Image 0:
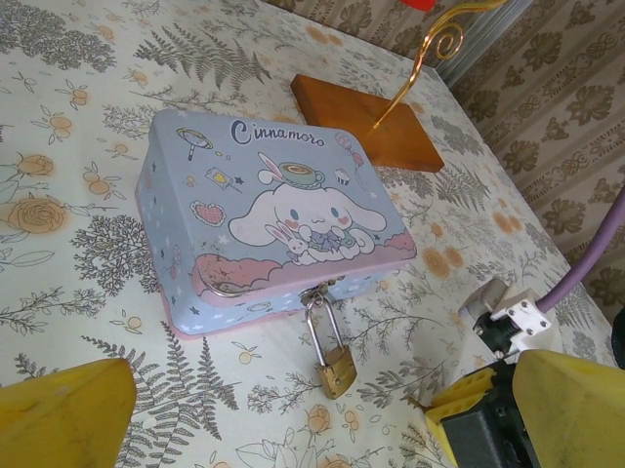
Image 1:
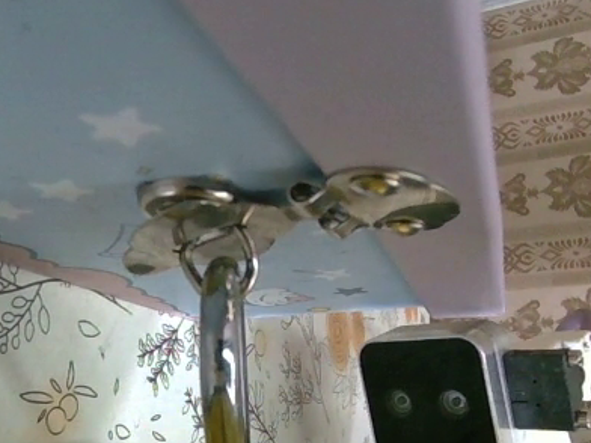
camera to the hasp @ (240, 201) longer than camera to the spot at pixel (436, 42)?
Yes.
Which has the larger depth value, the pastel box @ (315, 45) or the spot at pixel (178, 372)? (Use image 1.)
Depth comparison of the pastel box @ (315, 45) and the spot at pixel (178, 372): the farther is the spot at pixel (178, 372).
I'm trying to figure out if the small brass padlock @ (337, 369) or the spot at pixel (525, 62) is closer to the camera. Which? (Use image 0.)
Between the small brass padlock @ (337, 369) and the spot at pixel (525, 62), the one that comes first in depth is the small brass padlock @ (337, 369).
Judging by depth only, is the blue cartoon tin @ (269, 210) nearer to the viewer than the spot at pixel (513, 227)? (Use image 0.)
Yes.
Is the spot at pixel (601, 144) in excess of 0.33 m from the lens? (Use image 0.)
Yes.
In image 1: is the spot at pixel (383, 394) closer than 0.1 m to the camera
No.
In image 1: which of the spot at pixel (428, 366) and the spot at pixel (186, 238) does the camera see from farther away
Between the spot at pixel (186, 238) and the spot at pixel (428, 366), the one that lies farther from the camera is the spot at pixel (428, 366).
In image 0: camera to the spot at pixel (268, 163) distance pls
The distance between the lens and the spot at pixel (268, 163) is 0.256 m.
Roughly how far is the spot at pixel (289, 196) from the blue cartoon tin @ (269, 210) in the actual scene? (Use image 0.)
The segment joining the spot at pixel (289, 196) and the blue cartoon tin @ (269, 210) has a length of 0.022 m.
